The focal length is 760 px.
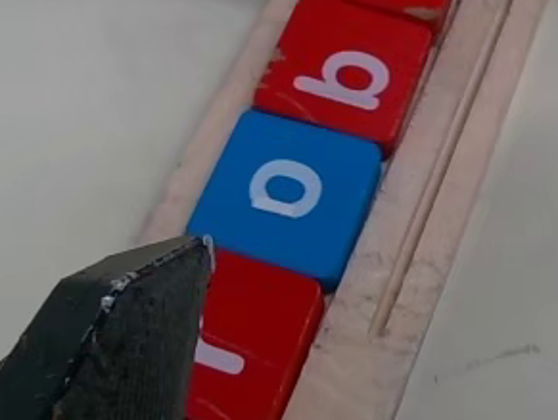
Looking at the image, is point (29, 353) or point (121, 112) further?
point (121, 112)

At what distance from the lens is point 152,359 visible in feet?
0.280

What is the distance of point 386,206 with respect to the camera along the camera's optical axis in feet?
0.493

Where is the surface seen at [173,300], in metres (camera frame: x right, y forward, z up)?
(-0.012, 0.093, -0.011)

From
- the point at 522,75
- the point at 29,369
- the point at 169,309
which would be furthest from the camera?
the point at 522,75

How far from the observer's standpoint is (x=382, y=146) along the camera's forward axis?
6.03 inches

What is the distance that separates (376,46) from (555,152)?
0.145 feet

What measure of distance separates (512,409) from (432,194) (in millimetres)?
45

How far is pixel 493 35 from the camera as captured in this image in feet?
0.541

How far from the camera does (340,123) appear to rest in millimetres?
155

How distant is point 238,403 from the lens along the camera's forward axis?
13.7cm

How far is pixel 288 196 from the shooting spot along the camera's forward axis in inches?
5.91

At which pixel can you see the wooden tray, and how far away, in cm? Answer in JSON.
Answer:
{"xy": [440, 185], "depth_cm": 15.1}

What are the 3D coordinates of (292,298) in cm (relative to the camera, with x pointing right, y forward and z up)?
(0.3, 14.1, -1.6)

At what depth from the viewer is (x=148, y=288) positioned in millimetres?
85

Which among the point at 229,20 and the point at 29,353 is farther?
the point at 229,20

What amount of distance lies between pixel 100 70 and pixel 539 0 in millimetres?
102

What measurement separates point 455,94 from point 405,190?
0.083ft
